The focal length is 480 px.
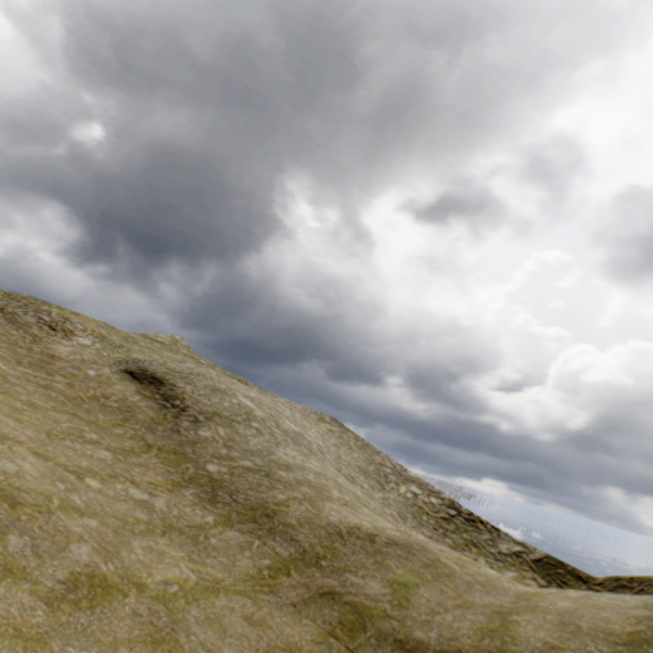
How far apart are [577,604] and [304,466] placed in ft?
46.0

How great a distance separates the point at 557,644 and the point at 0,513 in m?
14.3

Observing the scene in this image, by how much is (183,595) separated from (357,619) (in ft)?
16.8

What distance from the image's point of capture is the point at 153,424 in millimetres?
23903

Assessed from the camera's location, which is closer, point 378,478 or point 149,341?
point 378,478

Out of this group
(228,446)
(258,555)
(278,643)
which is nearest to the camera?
(278,643)

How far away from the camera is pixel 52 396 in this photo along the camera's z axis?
22055 millimetres

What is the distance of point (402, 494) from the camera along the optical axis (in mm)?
39411

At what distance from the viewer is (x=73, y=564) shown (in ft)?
34.2

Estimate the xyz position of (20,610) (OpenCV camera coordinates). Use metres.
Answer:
(-5.62, 5.23, 8.05)

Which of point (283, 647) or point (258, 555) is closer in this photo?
point (283, 647)

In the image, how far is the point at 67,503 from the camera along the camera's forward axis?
12.6 m

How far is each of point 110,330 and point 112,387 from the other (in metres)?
21.5

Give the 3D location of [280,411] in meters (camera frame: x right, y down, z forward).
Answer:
(-3.85, 6.94, 37.62)

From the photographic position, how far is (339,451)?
3974 cm

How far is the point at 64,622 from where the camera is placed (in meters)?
8.67

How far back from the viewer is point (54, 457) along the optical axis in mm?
15327

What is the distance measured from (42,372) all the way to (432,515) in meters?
30.2

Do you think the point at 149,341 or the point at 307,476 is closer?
the point at 307,476

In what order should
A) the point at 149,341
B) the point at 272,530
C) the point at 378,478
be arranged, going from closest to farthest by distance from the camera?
the point at 272,530 → the point at 378,478 → the point at 149,341

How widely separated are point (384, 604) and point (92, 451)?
39.7ft

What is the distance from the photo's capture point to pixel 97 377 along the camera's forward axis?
2785cm

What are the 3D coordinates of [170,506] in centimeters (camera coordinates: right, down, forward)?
(-581, 669, 1684)
